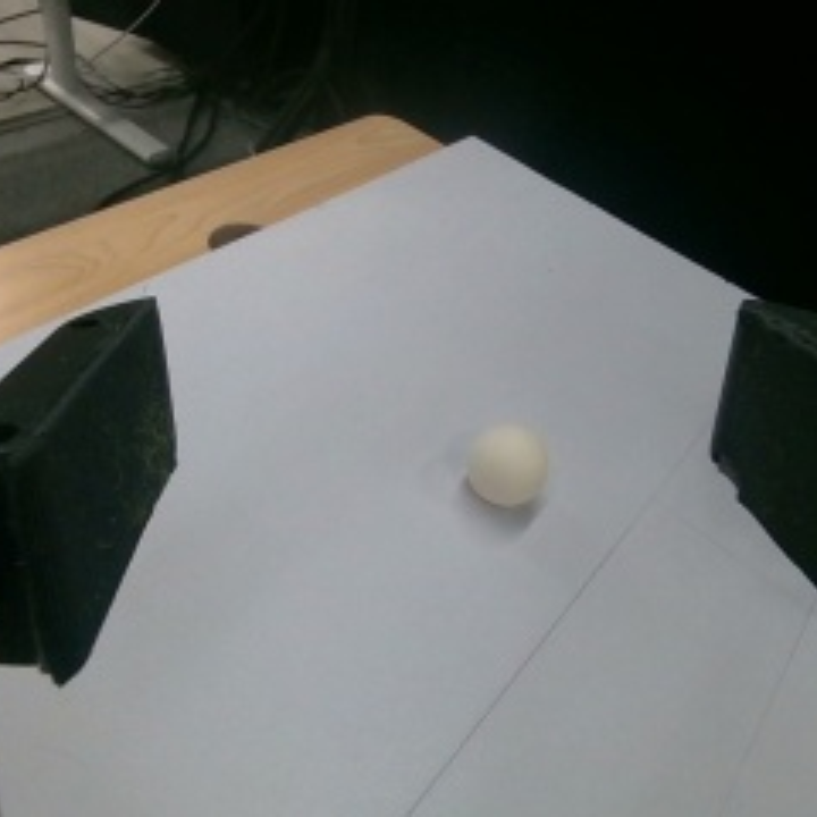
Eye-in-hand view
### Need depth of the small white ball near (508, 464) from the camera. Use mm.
350 mm

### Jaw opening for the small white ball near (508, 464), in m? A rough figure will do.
0.04 m

